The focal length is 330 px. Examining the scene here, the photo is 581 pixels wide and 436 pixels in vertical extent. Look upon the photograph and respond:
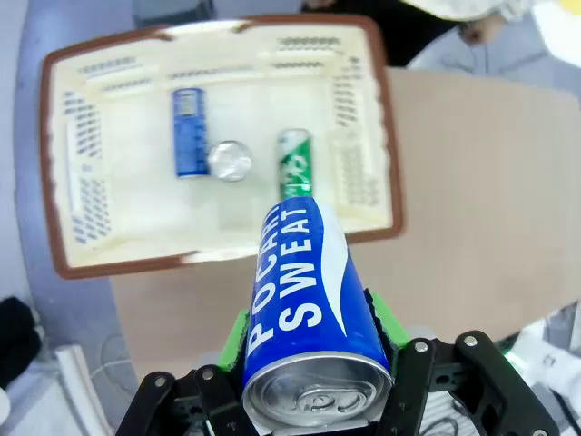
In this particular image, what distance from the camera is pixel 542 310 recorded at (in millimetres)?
682

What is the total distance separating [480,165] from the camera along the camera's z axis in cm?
59.3

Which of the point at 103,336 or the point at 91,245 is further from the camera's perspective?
the point at 103,336

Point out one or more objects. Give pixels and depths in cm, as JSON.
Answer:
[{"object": "green can", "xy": [292, 163], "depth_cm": 47.2}, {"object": "blue can", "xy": [304, 291], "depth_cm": 11.5}, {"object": "cream basket", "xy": [392, 146], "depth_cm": 34.0}]

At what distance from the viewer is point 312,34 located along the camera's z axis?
333mm

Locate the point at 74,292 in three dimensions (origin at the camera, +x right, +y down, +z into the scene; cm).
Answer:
(-103.9, 27.4, 127.6)

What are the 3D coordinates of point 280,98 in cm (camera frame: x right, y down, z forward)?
(-2.6, -22.0, 50.1)

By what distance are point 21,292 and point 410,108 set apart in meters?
1.770

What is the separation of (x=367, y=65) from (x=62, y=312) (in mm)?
1636

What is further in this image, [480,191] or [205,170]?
[480,191]

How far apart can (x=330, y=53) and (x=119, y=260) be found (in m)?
0.372

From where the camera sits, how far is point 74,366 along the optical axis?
1268 millimetres

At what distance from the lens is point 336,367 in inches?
3.79

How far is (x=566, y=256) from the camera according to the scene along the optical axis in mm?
685

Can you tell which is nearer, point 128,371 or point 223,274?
point 223,274

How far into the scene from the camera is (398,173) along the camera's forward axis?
1.129 ft

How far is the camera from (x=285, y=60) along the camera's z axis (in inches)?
16.32

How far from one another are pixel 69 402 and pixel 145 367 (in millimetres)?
1353
